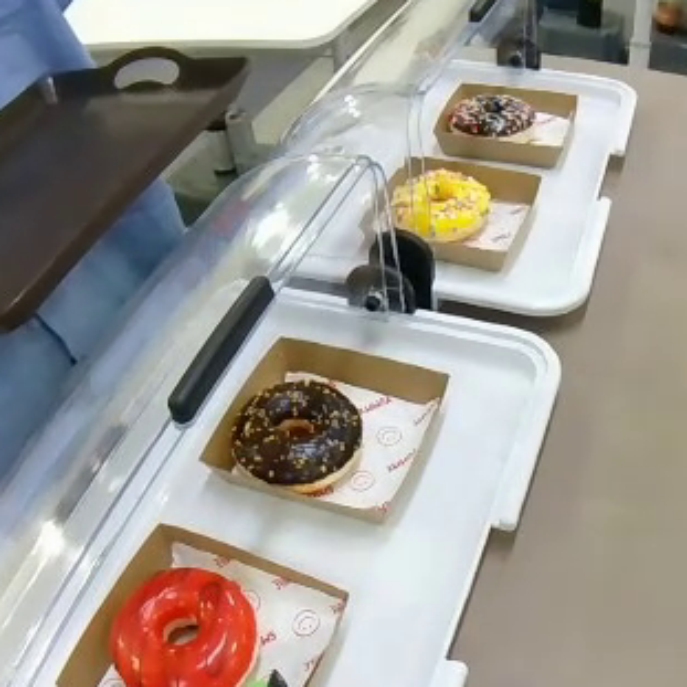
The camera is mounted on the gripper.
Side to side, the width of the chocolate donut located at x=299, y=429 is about 9.0 centimeters.
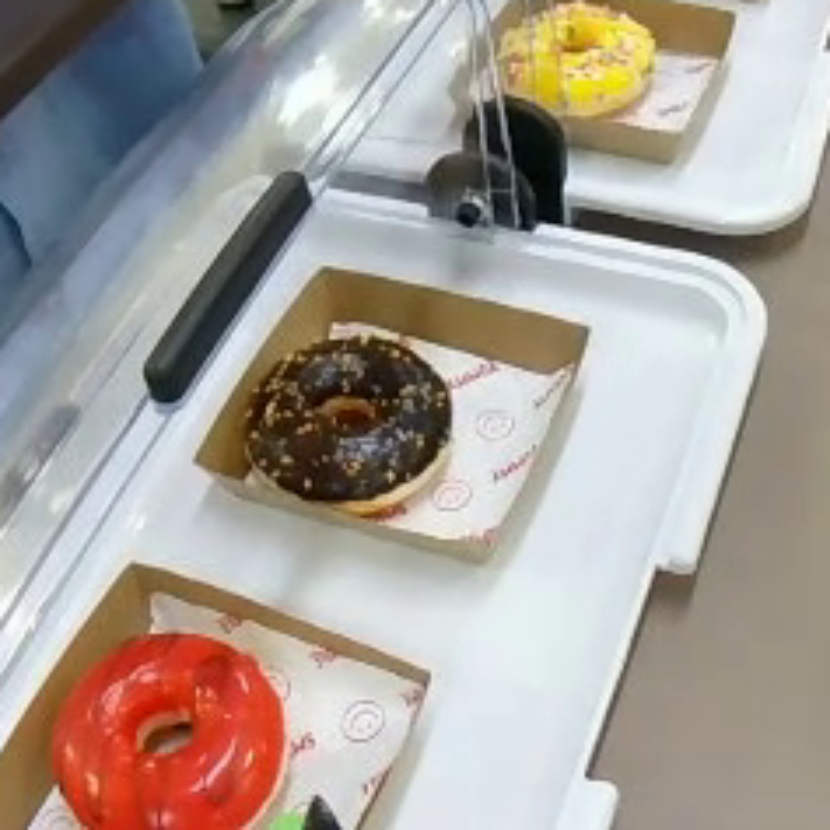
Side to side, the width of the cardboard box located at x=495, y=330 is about 14.5 centimeters.
